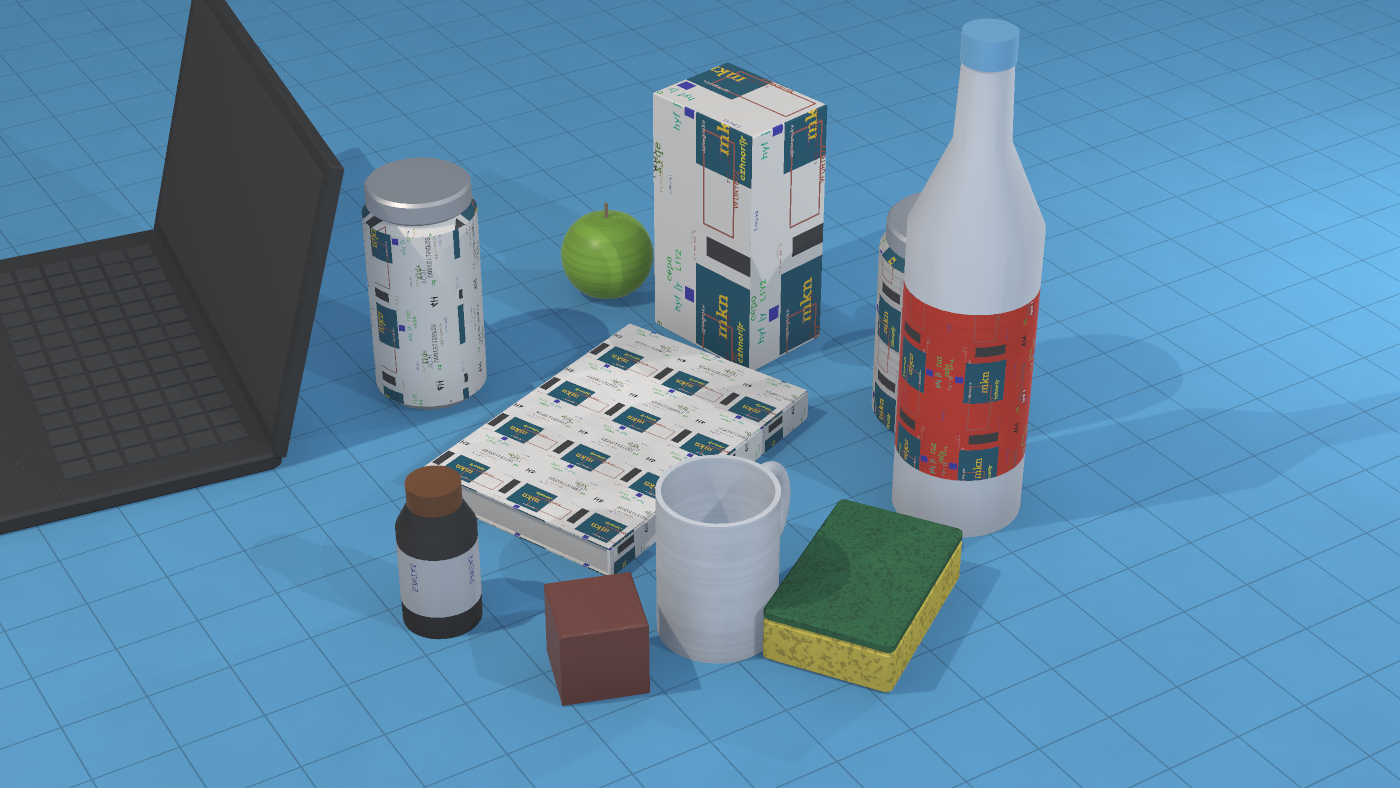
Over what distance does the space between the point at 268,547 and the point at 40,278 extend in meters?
0.351

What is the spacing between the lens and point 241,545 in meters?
1.338

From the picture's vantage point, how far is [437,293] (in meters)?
1.409

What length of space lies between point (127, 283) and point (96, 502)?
9.82 inches

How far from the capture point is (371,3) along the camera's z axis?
199.6 centimetres

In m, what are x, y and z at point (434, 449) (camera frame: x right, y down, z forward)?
(-0.163, 0.034, 1.422)

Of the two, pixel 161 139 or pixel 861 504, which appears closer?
pixel 861 504

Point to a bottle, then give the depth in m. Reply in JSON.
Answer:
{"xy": [970, 308], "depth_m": 1.263}

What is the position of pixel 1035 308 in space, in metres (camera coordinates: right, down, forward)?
(0.186, -0.047, 1.287)

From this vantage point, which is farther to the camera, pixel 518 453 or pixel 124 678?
pixel 518 453

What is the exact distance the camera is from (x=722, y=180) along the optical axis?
4.722ft

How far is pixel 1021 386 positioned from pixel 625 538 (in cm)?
23.9

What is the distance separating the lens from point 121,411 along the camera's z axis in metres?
1.433

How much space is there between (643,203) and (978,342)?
47.3 cm

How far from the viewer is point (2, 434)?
1.413 meters

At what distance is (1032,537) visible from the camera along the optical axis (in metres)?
1.346

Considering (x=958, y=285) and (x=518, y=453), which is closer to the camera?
(x=958, y=285)

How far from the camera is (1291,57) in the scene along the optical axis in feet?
6.251
